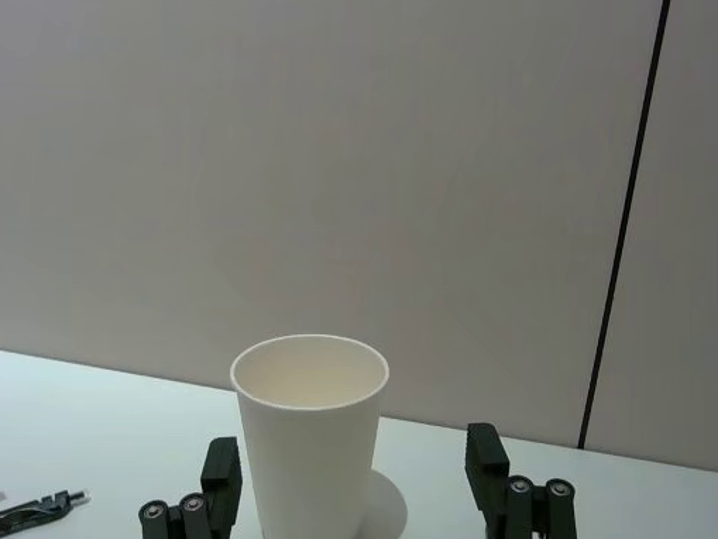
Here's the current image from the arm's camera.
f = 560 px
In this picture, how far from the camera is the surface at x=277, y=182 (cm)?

40.9 centimeters.

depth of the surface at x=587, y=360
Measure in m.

It's roughly 0.391 meters from the lens.

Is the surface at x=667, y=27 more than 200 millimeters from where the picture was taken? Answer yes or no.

yes

